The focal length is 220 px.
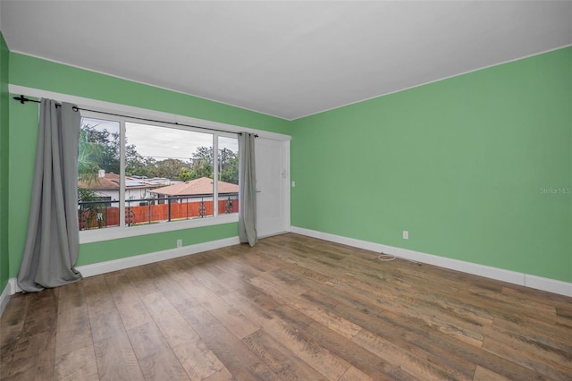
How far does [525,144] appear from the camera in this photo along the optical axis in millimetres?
2596

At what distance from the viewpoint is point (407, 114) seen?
349 centimetres

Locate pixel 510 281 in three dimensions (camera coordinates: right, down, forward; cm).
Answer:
(268, 108, 268)

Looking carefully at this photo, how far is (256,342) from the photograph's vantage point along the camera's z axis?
1.74 meters

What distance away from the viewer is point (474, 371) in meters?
1.47

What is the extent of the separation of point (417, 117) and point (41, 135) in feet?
16.0

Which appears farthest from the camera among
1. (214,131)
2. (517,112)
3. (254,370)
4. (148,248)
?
(214,131)

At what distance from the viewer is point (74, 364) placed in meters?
1.53

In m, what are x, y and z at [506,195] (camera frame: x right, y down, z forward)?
(2.66, 0.06, 2.71)

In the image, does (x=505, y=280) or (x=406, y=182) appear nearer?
(x=505, y=280)

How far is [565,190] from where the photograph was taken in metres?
2.41

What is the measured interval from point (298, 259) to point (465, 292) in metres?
2.06

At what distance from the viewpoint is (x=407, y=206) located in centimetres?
354

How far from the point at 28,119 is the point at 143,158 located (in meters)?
1.21

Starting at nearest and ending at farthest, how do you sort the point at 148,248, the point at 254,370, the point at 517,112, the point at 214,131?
the point at 254,370
the point at 517,112
the point at 148,248
the point at 214,131

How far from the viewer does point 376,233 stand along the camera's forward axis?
3.89 m

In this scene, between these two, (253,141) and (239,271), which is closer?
(239,271)

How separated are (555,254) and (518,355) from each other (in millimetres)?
1616

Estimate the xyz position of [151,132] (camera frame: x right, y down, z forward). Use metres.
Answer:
(-2.11, -0.90, 3.52)

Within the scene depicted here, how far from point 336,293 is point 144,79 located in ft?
12.3

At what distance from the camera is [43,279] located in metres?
2.54

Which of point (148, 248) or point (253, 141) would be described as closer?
point (148, 248)

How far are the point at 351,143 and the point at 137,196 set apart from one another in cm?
374
